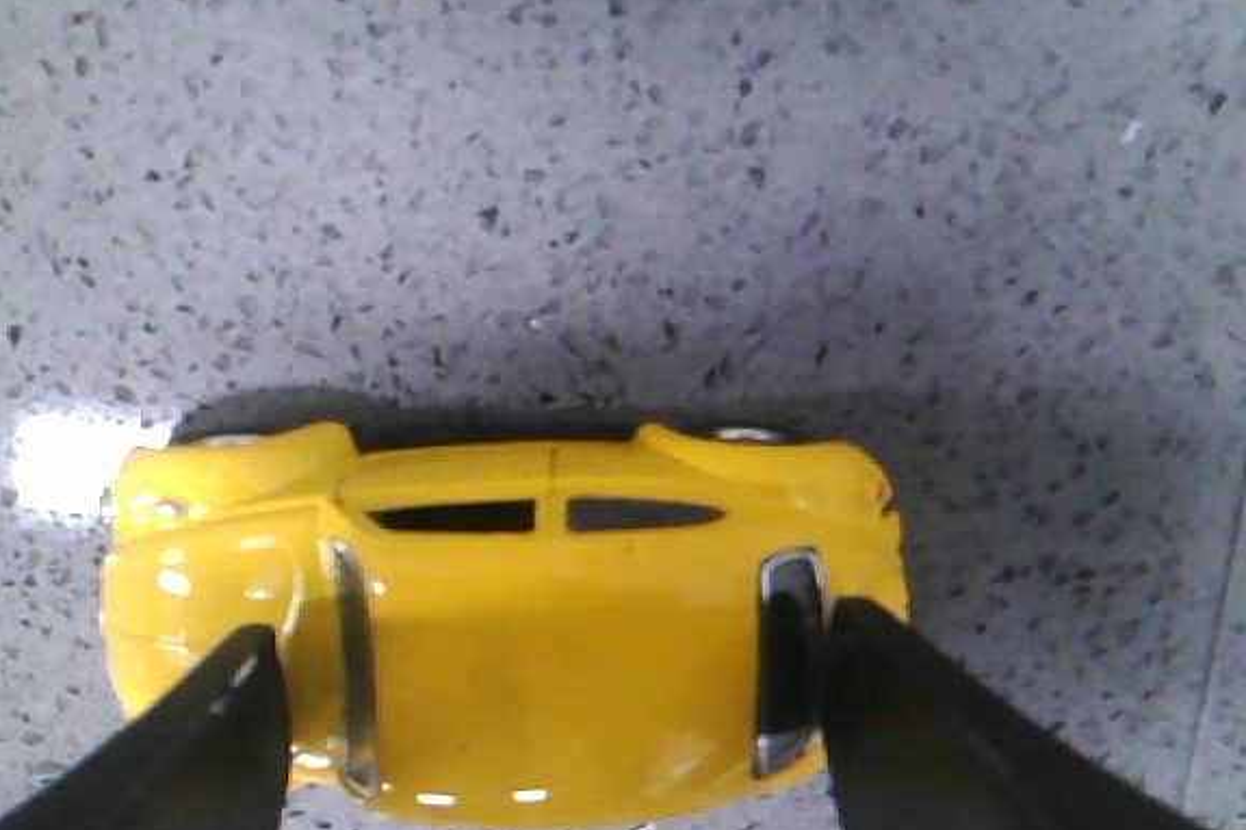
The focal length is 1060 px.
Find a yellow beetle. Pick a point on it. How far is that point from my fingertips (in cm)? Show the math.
Where the fingertips would meet: at (573, 694), depth: about 11.7 cm
Yellow beetle: at (540, 633), depth: about 11.7 cm
Ahead = object depth - fingertip depth = 11.7 - 11.7 = 0.0 cm
Right of the fingertips: about -0.4 cm
Down from the fingertips: about -0.7 cm
Total distance = sqrt(ahead^2 + right^2 + down^2) = sqrt(0.0^2 + (-0.4)^2 + (-0.7)^2) = 0.8 cm
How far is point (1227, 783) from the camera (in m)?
0.159
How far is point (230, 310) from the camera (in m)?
0.147
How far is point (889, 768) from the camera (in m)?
0.097
